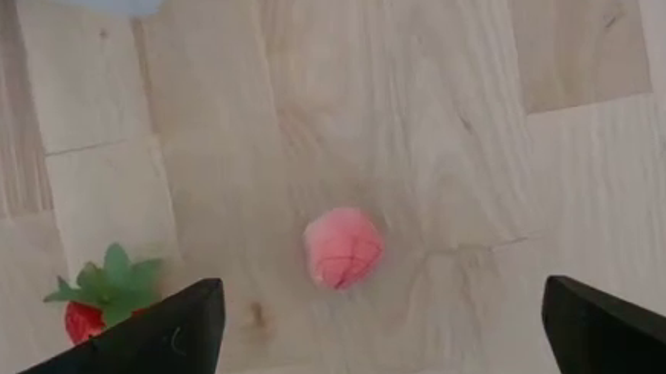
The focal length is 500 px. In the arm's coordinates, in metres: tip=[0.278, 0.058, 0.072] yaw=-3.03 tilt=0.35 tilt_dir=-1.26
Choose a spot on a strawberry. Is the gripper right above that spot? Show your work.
Strawberry: at (101, 299)
Going straight down, the gripper lands at: (378, 264)
Gap right in the picture ≈ -0.095 m
Gap up in the picture ≈ -0.013 m
Picture right, in the arm's axes = (cos(yaw), sin(yaw)) = (cos(-3.03), sin(-3.03)) = (-0.994, -0.111)
Picture up, in the arm's axes = (-sin(yaw), cos(yaw)) = (0.111, -0.994)
Move = gap right * picture right + gap up * picture up = -0.095 * (-0.994, -0.111) + (-0.013) * (0.111, -0.994) = (0.093, 0.023) m
Goal = tip + move = (0.278, 0.058) + (0.093, 0.023) = (0.371, 0.081) m
Length of the move = sqrt(0.093^2 + 0.023^2) = 0.096 m
Lined up (within 0.02 m)? 0.096 >= 0.02, so no
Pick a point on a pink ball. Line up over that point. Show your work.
Pink ball: at (344, 248)
Going straight down, the gripper lands at: (378, 264)
Gap right in the picture ≈ -0.010 m
Gap up in the picture ≈ 0.006 m
Picture right, in the arm's axes = (cos(yaw), sin(yaw)) = (cos(-3.03), sin(-3.03)) = (-0.994, -0.111)
Picture up, in the arm's axes = (-sin(yaw), cos(yaw)) = (0.111, -0.994)
Move = gap right * picture right + gap up * picture up = -0.010 * (-0.994, -0.111) + 0.006 * (0.111, -0.994) = (0.011, -0.005) m
Goal = tip + move = (0.278, 0.058) + (0.011, -0.005) = (0.289, 0.053) m
Length of the move = sqrt(0.011^2 + (-0.005)^2) = 0.012 m
Already lined up (within 0.02 m)? 0.012 < 0.02, so yes
